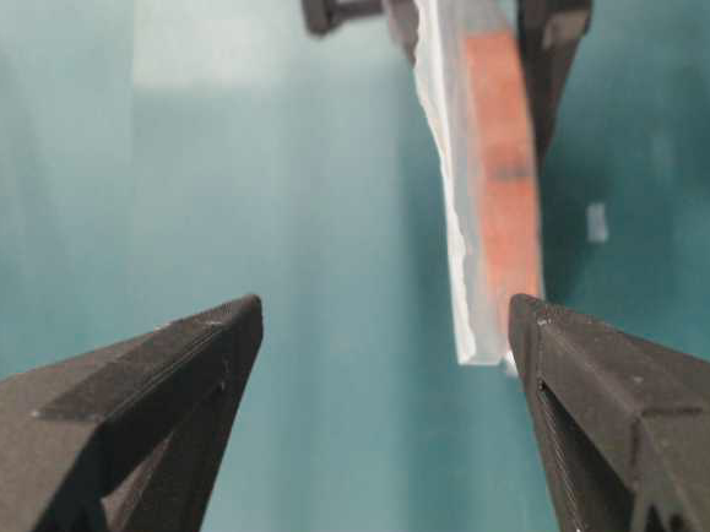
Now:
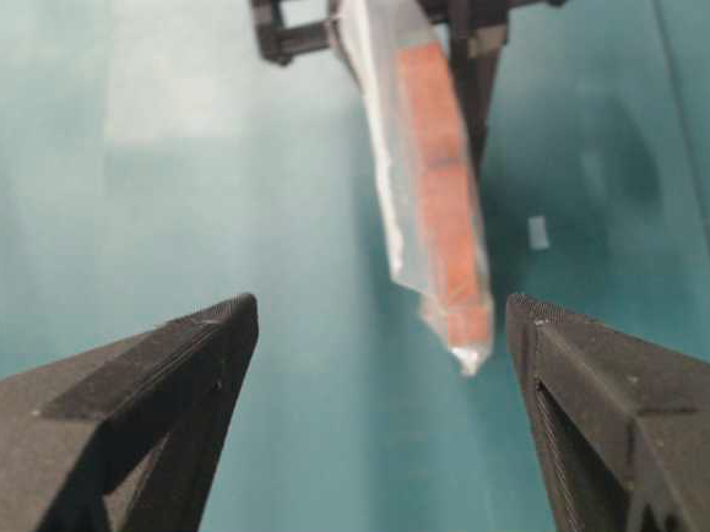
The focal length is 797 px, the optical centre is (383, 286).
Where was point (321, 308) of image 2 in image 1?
[360, 288]
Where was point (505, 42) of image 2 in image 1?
[586, 30]
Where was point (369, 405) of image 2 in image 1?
[406, 396]
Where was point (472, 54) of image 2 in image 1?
[547, 44]
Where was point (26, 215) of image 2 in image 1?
[47, 163]
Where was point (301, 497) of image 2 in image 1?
[332, 485]
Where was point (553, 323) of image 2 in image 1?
on the gripper
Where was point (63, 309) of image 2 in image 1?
[88, 270]
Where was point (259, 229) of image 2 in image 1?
[296, 197]
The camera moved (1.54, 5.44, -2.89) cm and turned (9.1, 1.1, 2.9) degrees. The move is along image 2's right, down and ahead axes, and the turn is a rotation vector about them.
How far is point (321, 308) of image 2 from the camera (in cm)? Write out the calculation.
Match in image 1: (360, 288)
Lens distortion: small
Corrected for the turn = (360, 288) rotated by (-9.1, -1.1, -2.9) degrees = (348, 417)
Disparity in y = 417 - 308 = 109 px
Pixels from centre = 417 - 286 = 131 px
Depth = (focal length * move down - pixels from centre * move ahead) / disparity = (797 * 5.44 - 131 * (-2.89)) / 109 = (4335.68 - (-378.59)) / 109 = 4714.27 / 109 = 43.3 cm
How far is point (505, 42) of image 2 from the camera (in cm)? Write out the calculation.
Match in image 1: (586, 30)
Lens distortion: small
Corrected for the turn = (586, 30) rotated by (-9.1, -1.1, -2.9) degrees = (553, 156)
Disparity in y = 156 - 42 = 114 px
Pixels from centre = 156 - 286 = -130 px
Depth = (focal length * move down - pixels from centre * move ahead) / disparity = (797 * 5.44 - (-130) * (-2.89)) / 114 = (4335.68 - 375.7) / 114 = 3959.98 / 114 = 34.7 cm
